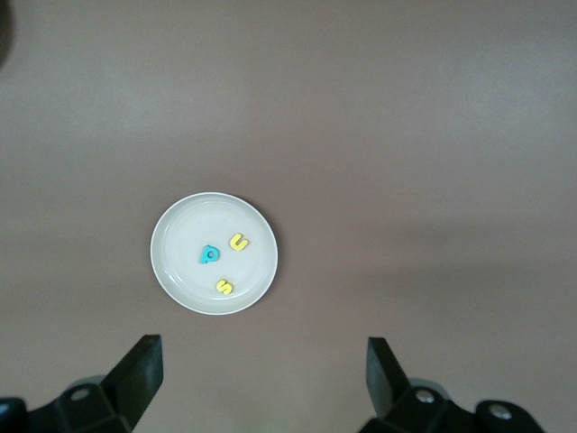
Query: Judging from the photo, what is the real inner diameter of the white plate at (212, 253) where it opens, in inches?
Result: 7 inches
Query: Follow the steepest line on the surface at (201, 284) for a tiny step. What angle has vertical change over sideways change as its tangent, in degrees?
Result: 3°
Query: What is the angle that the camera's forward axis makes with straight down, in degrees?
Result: 11°
